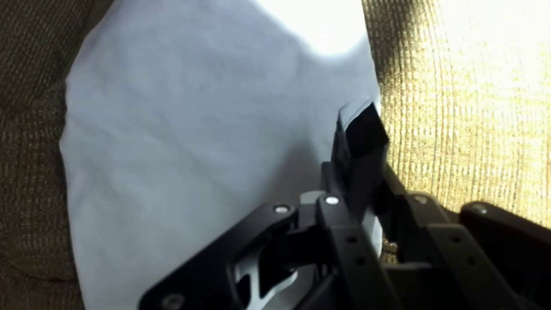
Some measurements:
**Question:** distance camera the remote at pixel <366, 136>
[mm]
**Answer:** Roughly 144 mm from the viewpoint.

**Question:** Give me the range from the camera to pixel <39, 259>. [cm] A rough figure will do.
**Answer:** I'd say 22 cm.

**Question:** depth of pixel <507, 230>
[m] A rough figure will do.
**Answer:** About 0.11 m.

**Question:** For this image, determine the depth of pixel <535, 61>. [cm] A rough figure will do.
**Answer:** I'd estimate 23 cm.

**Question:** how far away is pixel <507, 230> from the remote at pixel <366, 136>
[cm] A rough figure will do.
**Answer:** Around 6 cm.

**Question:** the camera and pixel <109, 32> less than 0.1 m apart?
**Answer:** no

